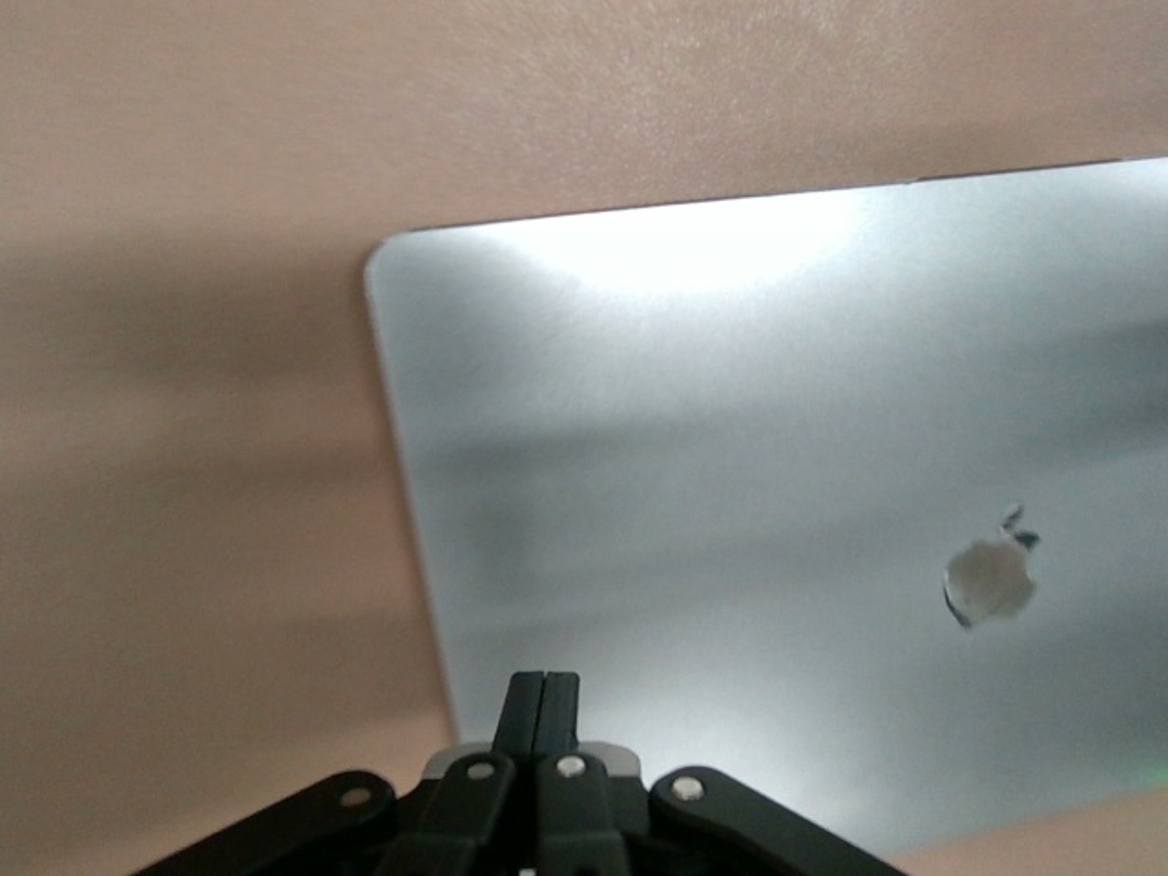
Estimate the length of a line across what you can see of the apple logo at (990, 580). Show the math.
Physical size ~ 3.2 cm
Edge pixels: (952, 612), (1037, 543)
Size in pixels = sqrt((1037 - 952)**2 + (612 - 543)**2) = 109 px
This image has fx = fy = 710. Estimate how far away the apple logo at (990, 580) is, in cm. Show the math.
Depth = focal length * physical size / size in pixels = 710 * 3.2 / 109 = 20.8 cm
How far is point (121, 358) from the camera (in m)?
0.148
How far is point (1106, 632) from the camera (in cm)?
22.7
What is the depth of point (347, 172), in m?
0.145
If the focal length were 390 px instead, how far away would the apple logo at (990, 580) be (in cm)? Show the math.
Depth = focal length * physical size / size in pixels = 390 * 3.2 / 109 = 11.4 cm
